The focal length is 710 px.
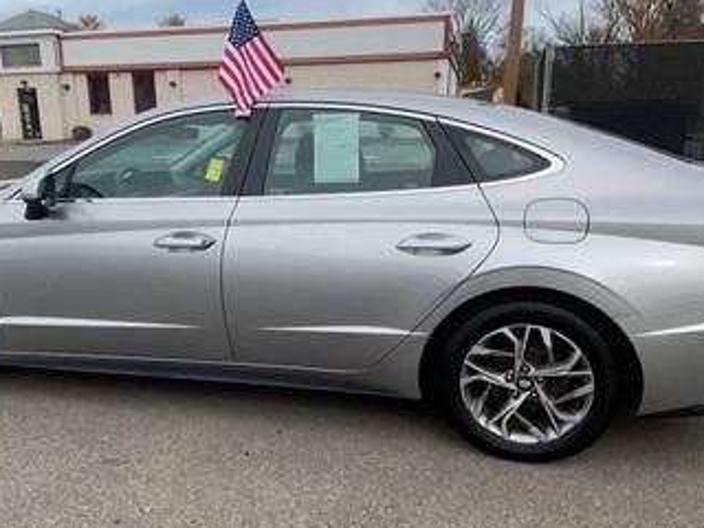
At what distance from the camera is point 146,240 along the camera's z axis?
326 cm

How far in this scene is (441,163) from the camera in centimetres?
309

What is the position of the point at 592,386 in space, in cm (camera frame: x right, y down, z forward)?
(99, 51, 294)

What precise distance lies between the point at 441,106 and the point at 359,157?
0.44m

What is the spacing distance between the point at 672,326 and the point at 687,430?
0.88 metres

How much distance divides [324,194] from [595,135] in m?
1.21

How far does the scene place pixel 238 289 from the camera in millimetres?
3162

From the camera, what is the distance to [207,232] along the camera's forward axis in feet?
10.5

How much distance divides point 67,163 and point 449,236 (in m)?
1.92

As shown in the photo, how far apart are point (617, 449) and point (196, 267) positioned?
81.2 inches

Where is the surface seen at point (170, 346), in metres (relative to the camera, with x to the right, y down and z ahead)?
(-0.88, 0.40, 3.35)

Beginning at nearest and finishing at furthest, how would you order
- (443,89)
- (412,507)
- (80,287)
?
(412,507), (80,287), (443,89)

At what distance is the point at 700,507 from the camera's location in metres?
2.75

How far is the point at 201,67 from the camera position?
29.9 metres

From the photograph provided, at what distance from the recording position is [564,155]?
3.04 m

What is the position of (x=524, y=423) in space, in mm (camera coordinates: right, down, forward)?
(742, 689, 3060)

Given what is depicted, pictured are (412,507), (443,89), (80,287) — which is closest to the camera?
(412,507)

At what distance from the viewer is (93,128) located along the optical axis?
105 ft

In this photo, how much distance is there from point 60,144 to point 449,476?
31575mm

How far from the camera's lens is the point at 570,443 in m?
3.00

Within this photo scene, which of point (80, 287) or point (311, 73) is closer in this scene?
point (80, 287)

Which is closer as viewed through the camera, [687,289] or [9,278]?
[687,289]
